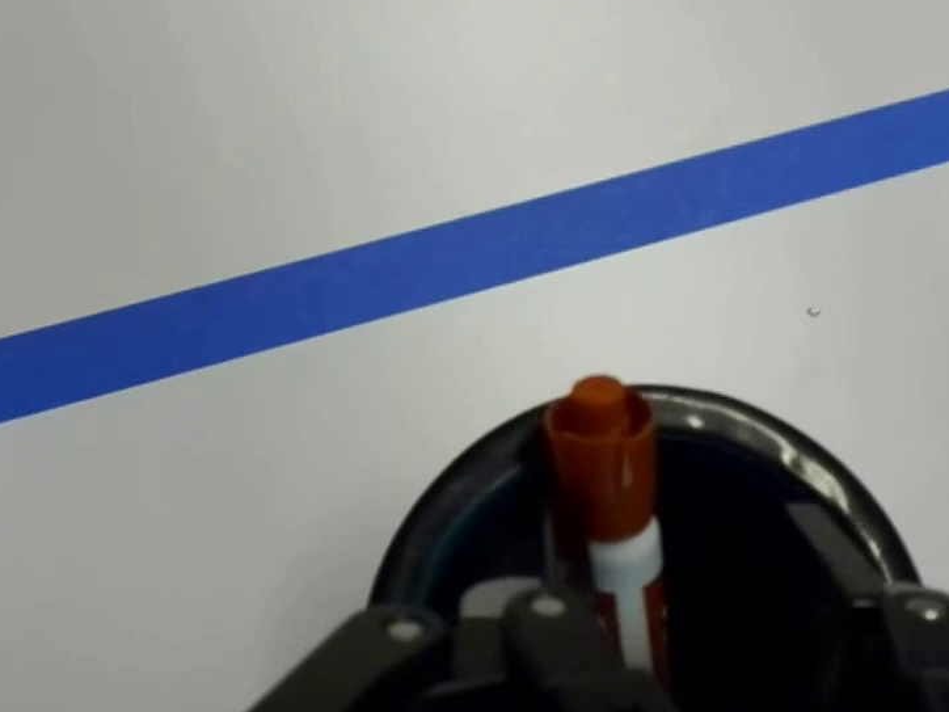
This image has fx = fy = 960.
Input: The orange-red cap: how wide? Tell me briefly.
Output: The orange-red cap has a width of 0.017 meters.
Input: How far into the scene is the orange-red cap, counting from the camera? Tell me briefly.
Output: The depth of the orange-red cap is 0.155 meters.
Input: Quick question, how long is the orange-red cap? Tell me briefly.
Output: The estimate for the length of the orange-red cap is 0.027 meters.
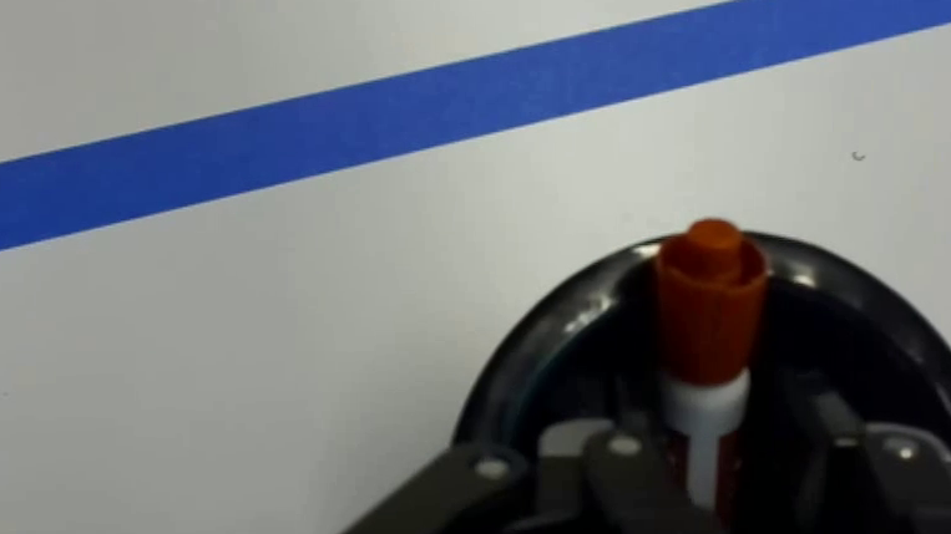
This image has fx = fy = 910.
Input: How far into the scene is the orange-red cap, counting from the camera? Tell me briefly.
Output: The depth of the orange-red cap is 0.143 meters.
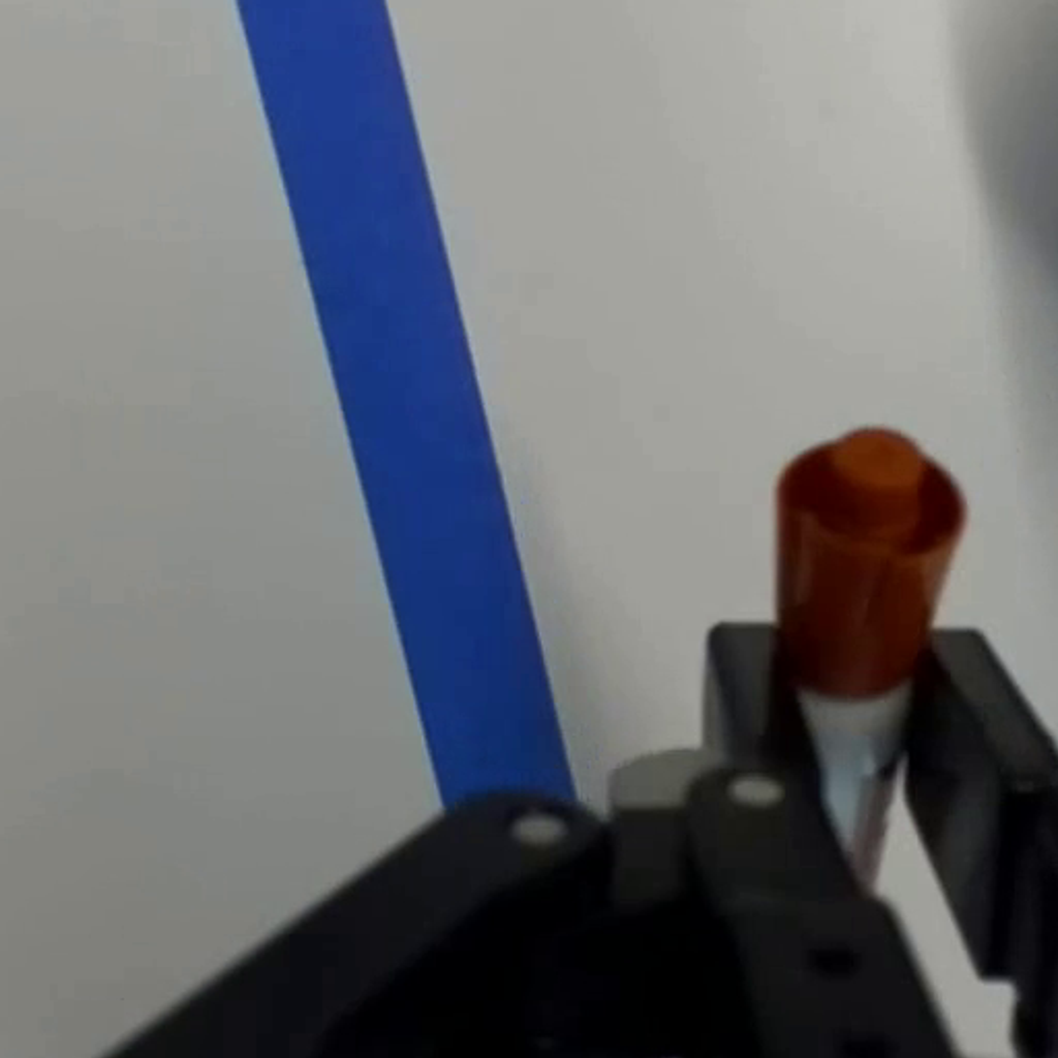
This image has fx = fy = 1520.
Input: How far into the scene is the orange-red cap, counting from the camera? Tell me briefly.
Output: The depth of the orange-red cap is 0.145 meters.
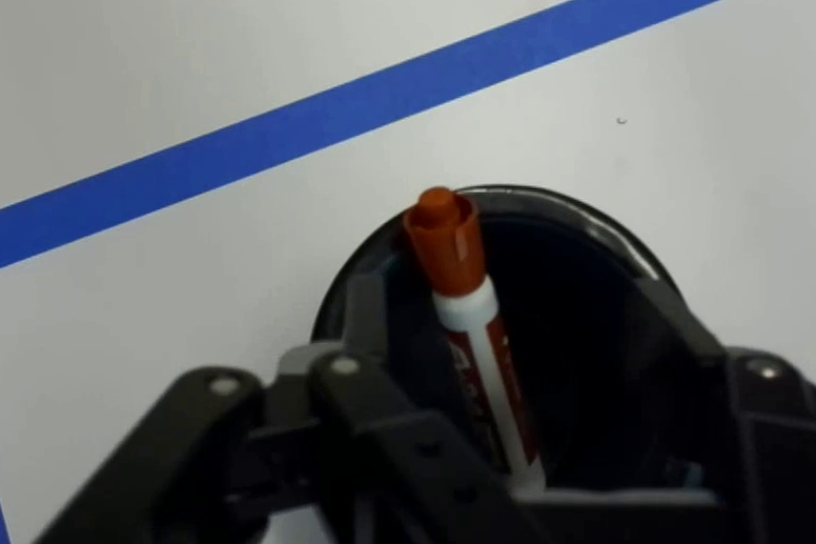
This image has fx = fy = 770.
Input: How far into the scene is the orange-red cap, counting from the camera? Tell me briefly.
Output: The depth of the orange-red cap is 0.192 meters.
